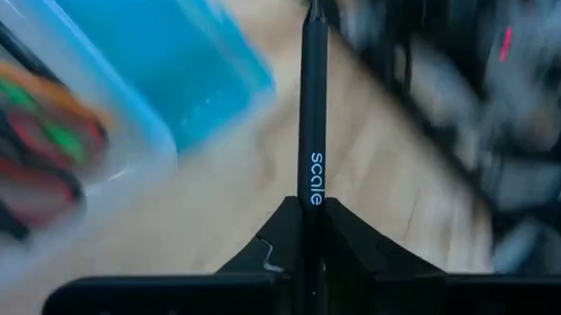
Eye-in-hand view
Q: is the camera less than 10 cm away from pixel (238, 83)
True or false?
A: False.
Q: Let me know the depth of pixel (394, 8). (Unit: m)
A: About 0.437 m.
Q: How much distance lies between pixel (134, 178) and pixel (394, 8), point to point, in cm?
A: About 41.8 cm.
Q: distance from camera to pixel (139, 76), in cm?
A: About 26.0 cm.
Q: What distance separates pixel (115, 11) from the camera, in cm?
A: About 27.3 cm.
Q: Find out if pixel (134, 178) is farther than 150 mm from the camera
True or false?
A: True.
